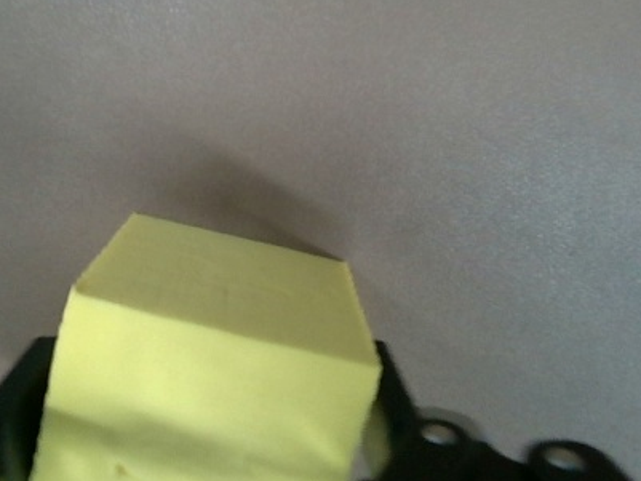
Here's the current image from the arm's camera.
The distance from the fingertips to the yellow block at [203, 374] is 5 centimetres.
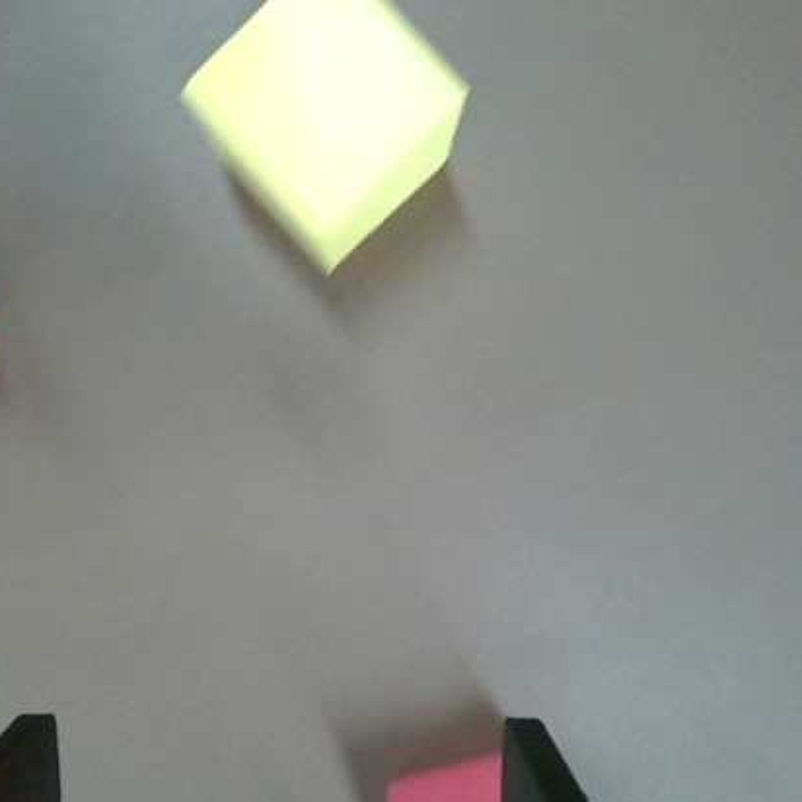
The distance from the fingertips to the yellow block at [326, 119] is 18 centimetres.
